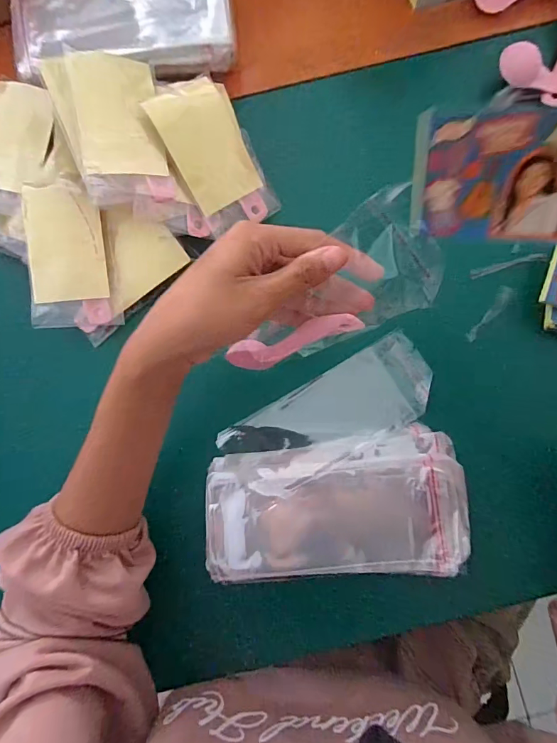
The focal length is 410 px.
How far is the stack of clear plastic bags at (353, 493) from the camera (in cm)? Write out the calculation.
Opposite edges: (205, 507), (467, 500)
True size across the line of sight ≈ 20.3 cm
Apparent size = √((467 - 205)² + (507 - 500)²) = 262 px
Depth = focal length × true size / apparent size = 410 × 20.3 / 262 = 31.8 cm
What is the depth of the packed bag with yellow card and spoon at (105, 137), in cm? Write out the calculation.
Opposite edges: (88, 52), (125, 202)
True size across the line of sight ≈ 11.7 cm
Apparent size = √((125 - 88)² + (202 - 52)²) = 154 px
Depth = focal length × true size / apparent size = 410 × 11.7 / 154 = 31.1 cm
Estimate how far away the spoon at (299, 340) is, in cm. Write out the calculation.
Opposite edges: (229, 362), (362, 321)
True size across the line of sight ≈ 9.5 cm
Apparent size = √((362 - 229)² + (362 - 321)²) = 139 px
Depth = focal length × true size / apparent size = 410 × 9.5 / 139 = 28.0 cm
